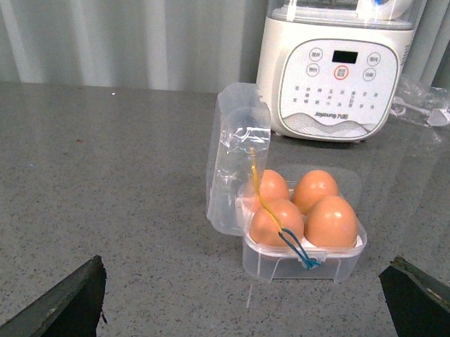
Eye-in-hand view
The box at pixel (241,132) — how far ahead of the fingertips along the approach axis (centimetres)? Just the number. -> 14.6
